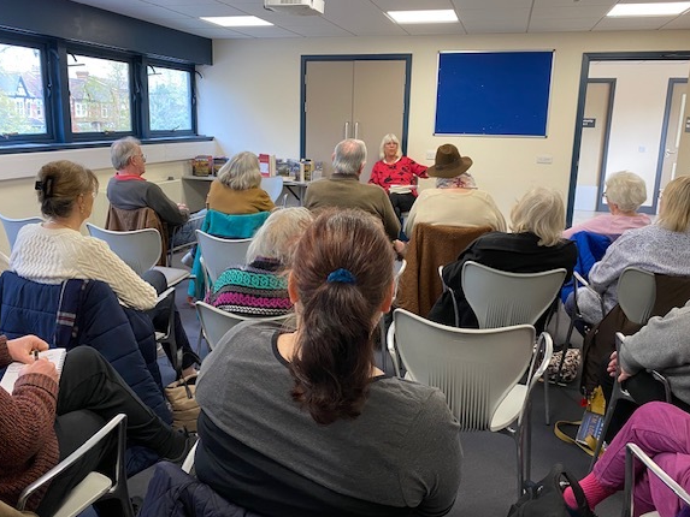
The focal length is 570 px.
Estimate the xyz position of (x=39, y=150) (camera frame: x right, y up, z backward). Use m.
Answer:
(-2.59, 0.91, -4.73)

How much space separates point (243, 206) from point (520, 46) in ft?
14.0

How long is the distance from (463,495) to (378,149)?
5.29 m

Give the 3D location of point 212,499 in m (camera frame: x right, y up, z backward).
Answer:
(-0.23, -0.42, -0.98)

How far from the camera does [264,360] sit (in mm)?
1016

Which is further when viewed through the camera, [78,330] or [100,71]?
[100,71]

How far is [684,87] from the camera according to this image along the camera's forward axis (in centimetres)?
892

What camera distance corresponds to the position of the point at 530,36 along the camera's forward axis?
247 inches

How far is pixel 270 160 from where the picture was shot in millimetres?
6577

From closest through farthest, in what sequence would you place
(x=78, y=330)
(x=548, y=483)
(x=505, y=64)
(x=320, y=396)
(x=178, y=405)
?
(x=320, y=396), (x=548, y=483), (x=78, y=330), (x=178, y=405), (x=505, y=64)

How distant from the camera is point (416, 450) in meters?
0.96

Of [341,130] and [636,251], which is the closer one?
[636,251]

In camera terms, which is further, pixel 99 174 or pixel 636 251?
pixel 99 174

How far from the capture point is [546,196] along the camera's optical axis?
2652mm

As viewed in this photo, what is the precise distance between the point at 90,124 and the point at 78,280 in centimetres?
436

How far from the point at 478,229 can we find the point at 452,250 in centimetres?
19

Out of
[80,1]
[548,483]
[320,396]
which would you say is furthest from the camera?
[80,1]

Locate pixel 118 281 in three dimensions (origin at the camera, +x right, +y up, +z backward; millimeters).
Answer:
(-801, -83, -1987)

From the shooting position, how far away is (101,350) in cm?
188

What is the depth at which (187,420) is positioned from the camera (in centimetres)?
242

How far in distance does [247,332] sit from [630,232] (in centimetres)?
210

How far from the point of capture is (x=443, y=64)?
6.59 meters

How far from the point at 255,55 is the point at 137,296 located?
589 centimetres
